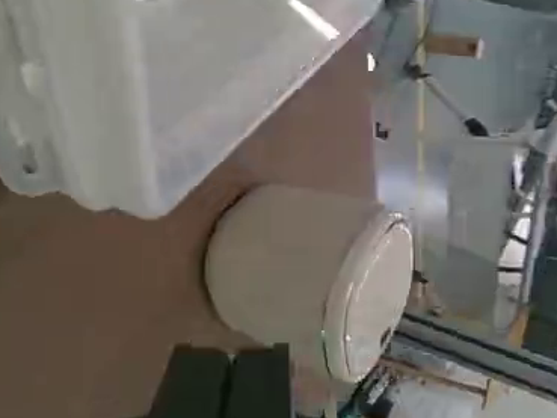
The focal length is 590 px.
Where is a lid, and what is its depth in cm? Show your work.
Location: (370, 291)
Edges: (332, 374), (404, 220)
Apparent size = √((404 - 332)² + (374 - 220)²) = 170 px
Physical size ≈ 13.2 cm
Depth = focal length × physical size / apparent size = 590 × 13.2 / 170 = 45.8 cm
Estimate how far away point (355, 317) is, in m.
0.42
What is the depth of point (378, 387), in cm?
344.3
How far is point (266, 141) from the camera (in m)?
0.52
